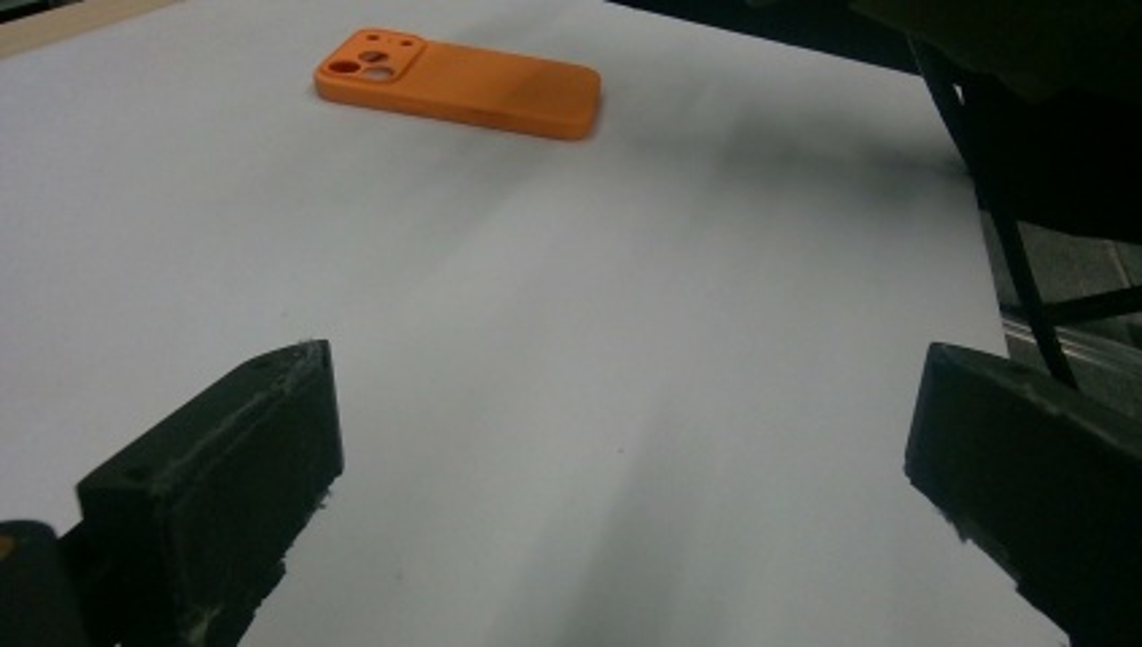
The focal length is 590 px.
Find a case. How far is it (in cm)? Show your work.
Pixel: (459, 84)
Endpoints: (324, 60), (600, 106)
Apparent size = sqrt((600 - 324)^2 + (106 - 60)^2) = 280 px
Actual size ≈ 15.2 cm
Distance from the camera = focal length * actual size / apparent size = 590 * 15.2 / 280 = 32.0 cm
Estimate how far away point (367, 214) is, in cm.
24.9
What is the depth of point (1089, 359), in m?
1.574
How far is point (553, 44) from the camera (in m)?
0.390
